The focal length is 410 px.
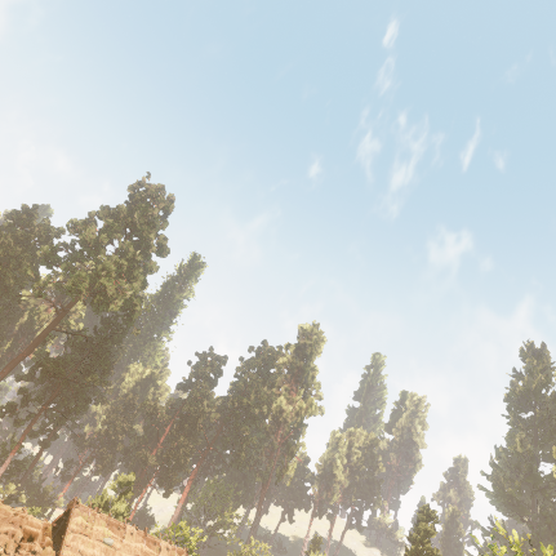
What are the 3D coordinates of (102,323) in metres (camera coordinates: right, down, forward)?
(-29.19, 7.15, 72.40)

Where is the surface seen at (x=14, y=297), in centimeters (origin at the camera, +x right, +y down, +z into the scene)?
(-4099, 260, 6824)

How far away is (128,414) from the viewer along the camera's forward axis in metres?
78.3

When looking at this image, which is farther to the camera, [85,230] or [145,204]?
[145,204]

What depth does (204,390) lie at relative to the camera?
80.7 meters

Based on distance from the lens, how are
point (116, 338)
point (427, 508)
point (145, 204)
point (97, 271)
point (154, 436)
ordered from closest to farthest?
point (427, 508), point (97, 271), point (116, 338), point (145, 204), point (154, 436)

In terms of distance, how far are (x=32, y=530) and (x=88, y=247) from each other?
4543 cm

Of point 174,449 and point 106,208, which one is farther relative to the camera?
point 174,449

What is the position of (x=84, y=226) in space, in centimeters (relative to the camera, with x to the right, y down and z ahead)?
(-3116, -877, 6895)

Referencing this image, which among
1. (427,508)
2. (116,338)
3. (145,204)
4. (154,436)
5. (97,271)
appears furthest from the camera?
(154,436)

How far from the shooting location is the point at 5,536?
93.6 feet

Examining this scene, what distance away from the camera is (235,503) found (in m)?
81.9

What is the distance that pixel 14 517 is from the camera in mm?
29782

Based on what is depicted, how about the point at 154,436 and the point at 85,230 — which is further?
the point at 154,436

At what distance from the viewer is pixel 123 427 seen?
77.1 m

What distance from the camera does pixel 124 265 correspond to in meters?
68.5

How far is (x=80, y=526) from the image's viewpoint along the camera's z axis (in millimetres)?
36091

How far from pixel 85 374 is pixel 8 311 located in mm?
18244

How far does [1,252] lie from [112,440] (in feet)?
118

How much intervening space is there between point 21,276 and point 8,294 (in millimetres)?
4012

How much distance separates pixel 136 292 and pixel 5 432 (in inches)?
1712

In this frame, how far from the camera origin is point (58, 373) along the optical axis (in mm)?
62332

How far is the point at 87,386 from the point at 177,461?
19969 millimetres
